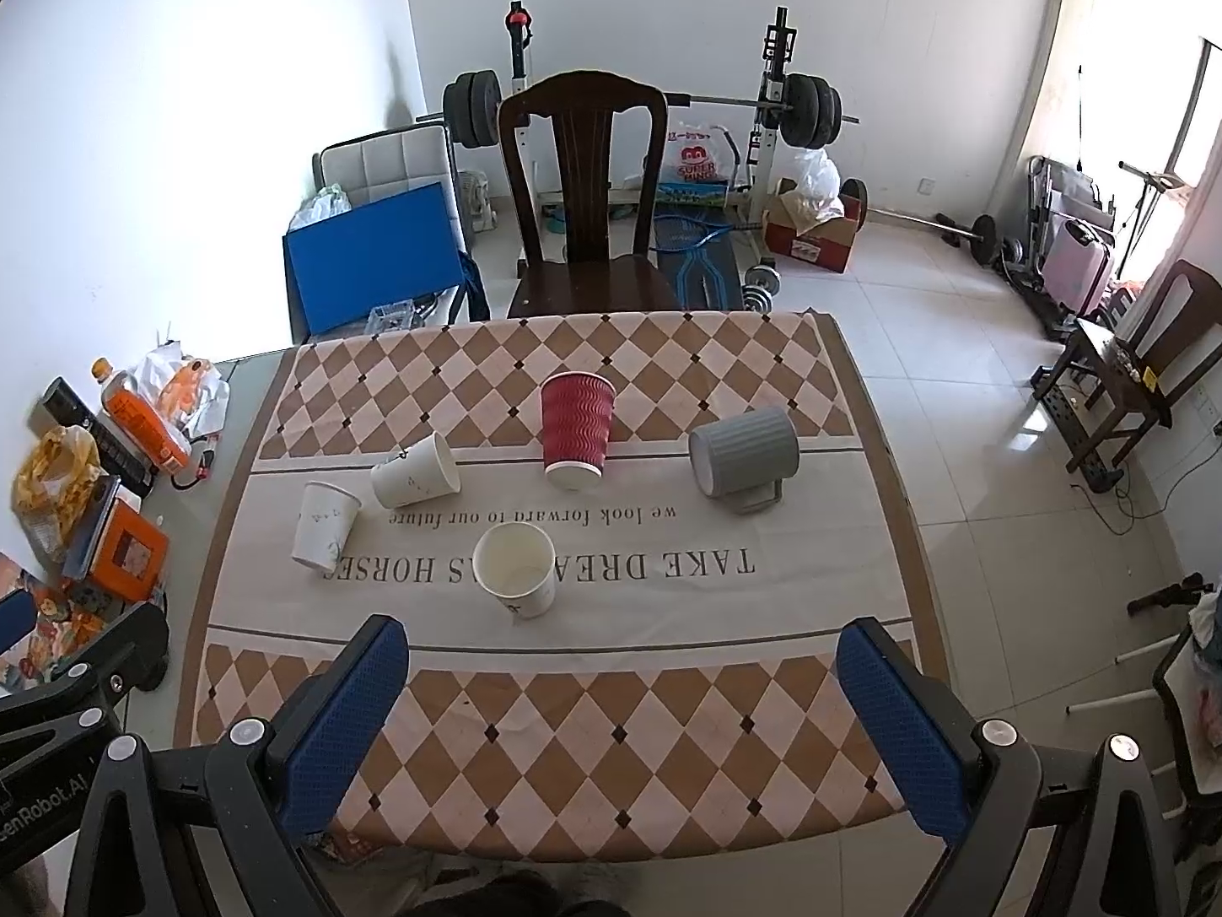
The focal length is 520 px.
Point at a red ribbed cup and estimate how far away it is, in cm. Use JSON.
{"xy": [575, 403], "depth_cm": 57.2}
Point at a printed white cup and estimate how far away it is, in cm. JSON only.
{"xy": [421, 471], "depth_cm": 54.4}
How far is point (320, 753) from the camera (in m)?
0.071
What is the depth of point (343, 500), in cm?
53.3
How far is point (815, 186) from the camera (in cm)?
179.7
